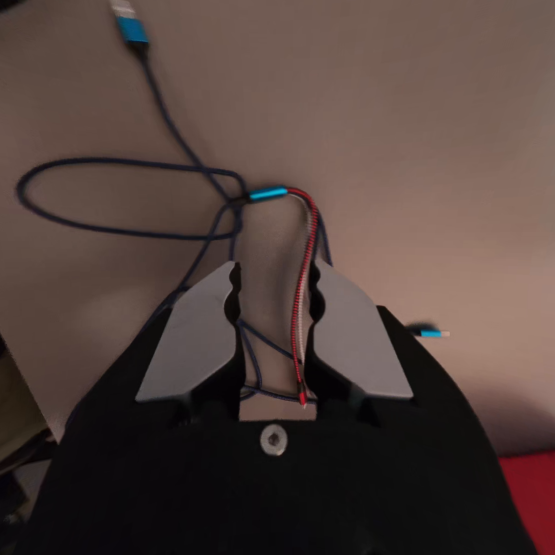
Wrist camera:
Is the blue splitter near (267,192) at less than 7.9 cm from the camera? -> no
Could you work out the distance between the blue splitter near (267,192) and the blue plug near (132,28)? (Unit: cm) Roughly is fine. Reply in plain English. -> The 3D distance between the blue splitter near (267,192) and the blue plug near (132,28) comes to 14 cm.
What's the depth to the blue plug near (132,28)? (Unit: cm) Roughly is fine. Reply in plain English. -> From the viewpoint of this photo, the blue plug near (132,28) is 16 cm away.
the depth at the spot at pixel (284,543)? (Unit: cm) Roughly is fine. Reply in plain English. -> The photo places the spot at pixel (284,543) at a depth of 4 cm.
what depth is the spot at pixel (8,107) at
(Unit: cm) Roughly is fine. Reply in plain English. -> From where the picture was taken, the spot at pixel (8,107) is about 17 cm away.
